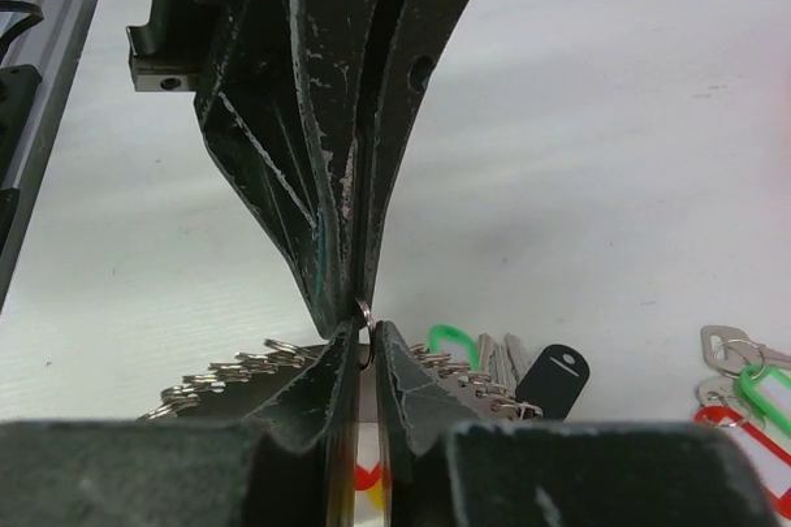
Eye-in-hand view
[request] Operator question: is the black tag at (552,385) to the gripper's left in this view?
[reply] no
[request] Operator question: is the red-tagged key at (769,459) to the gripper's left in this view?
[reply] no
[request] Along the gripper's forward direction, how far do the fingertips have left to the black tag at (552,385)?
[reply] 1.6 cm
